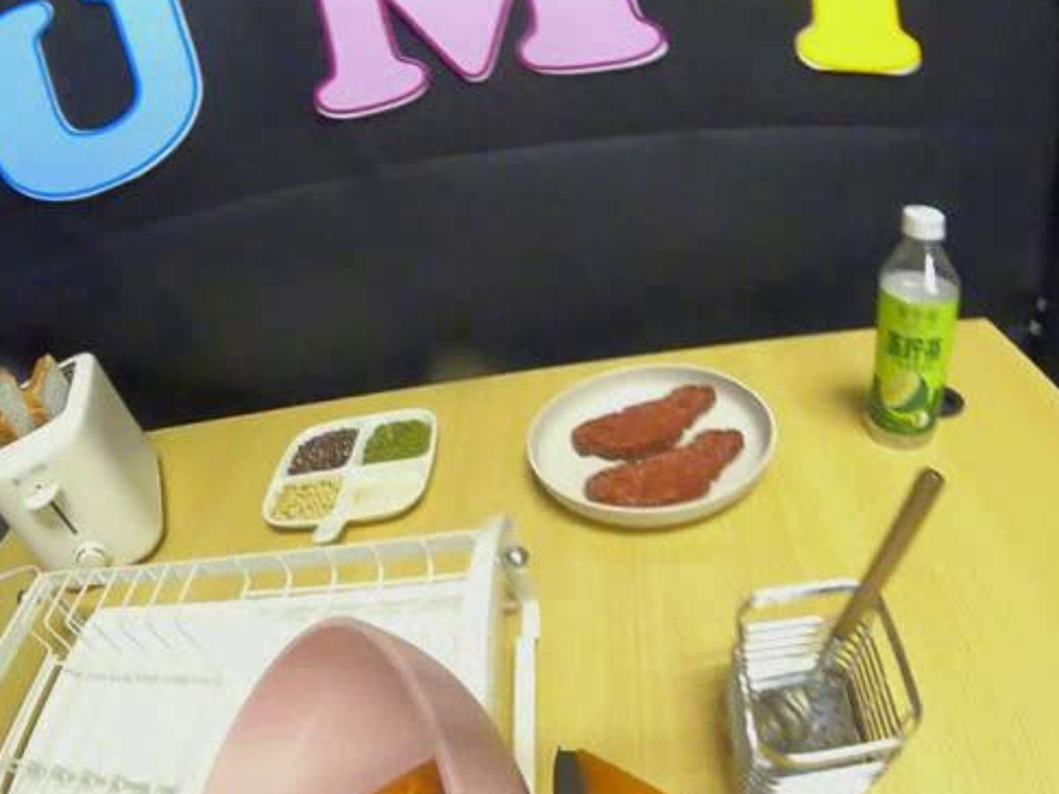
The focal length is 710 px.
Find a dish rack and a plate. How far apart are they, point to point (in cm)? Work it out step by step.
Dish rack: at (131, 653), depth ≈ 49.2 cm
Plate: at (598, 395), depth ≈ 62.3 cm
Difference in the image plane ≈ 45.0 cm
Depth difference = 62.3 − 49.2 = 13.1 cm
Distance = √(difference in the image plane² + depth difference²) = √(45.0² + 13.1²) = 46.9 cm
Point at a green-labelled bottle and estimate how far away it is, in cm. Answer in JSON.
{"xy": [916, 293], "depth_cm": 43.5}
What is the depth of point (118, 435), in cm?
59.1
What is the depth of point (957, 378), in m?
0.580
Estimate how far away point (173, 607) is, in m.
0.523
